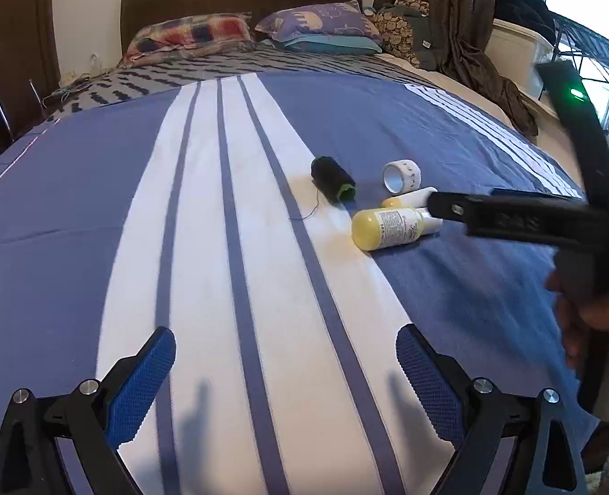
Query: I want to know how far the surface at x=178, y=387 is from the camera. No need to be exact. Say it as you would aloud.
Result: one hundred twenty-eight millimetres
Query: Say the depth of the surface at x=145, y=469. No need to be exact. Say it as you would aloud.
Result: ninety-one millimetres
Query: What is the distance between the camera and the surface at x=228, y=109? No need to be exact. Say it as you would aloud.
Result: four hundred thirty millimetres
